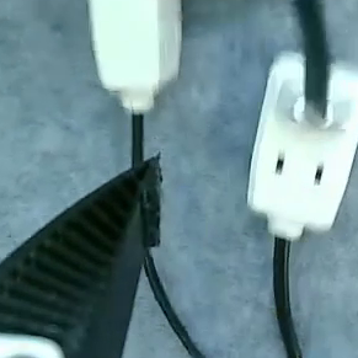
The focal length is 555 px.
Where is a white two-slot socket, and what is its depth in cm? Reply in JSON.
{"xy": [305, 143], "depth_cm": 16.8}
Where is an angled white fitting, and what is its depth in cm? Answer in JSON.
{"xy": [133, 7], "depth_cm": 16.1}
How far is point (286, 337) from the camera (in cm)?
21.0
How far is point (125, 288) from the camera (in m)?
0.107
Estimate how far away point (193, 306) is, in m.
0.217
